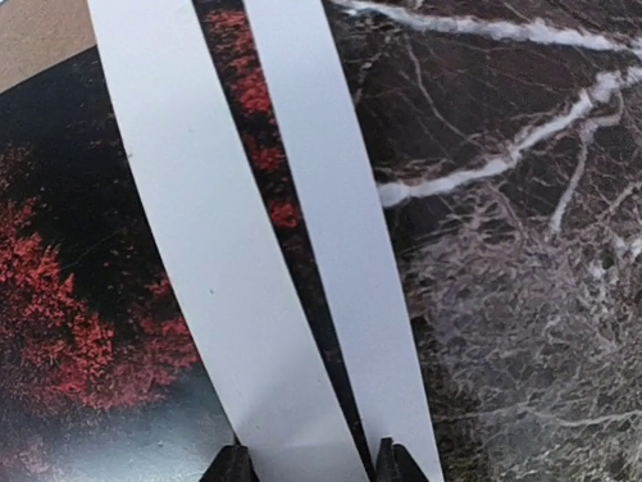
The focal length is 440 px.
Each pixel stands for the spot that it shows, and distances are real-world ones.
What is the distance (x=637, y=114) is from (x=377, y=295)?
0.088 m

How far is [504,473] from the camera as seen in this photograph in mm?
102

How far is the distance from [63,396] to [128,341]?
1.06 inches

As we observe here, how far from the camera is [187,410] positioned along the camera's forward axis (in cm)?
9.4

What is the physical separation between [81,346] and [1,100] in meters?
0.067

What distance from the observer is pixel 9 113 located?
90mm

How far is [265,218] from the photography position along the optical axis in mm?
92

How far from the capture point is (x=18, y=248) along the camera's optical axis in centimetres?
9.2

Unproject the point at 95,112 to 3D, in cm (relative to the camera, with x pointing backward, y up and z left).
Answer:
(-9.0, 3.0, 5.2)

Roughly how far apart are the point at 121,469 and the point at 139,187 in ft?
0.238

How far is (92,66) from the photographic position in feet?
0.294

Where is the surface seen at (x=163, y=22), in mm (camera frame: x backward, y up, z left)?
(-90, 51, 37)

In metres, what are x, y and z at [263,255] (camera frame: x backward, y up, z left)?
(-0.092, -0.003, 0.012)

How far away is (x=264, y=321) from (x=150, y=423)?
0.040m

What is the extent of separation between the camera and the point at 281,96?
9.0cm

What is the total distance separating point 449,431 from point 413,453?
0.44 inches

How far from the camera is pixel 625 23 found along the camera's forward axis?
0.094 meters

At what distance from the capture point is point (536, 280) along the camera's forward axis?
99 mm
